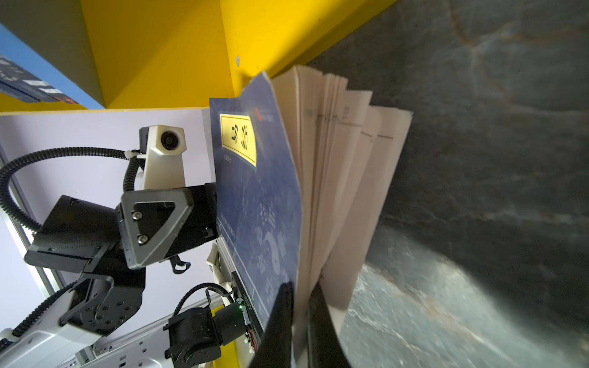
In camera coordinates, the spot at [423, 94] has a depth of 8.3 cm.
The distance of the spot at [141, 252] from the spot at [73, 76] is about 13.3 cm.
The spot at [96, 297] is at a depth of 24.8 cm.
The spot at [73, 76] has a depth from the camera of 12.6 cm.
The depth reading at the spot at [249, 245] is 14.9 cm.
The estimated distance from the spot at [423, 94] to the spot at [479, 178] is 3.6 cm.
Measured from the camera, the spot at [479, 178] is 7.3 cm away.
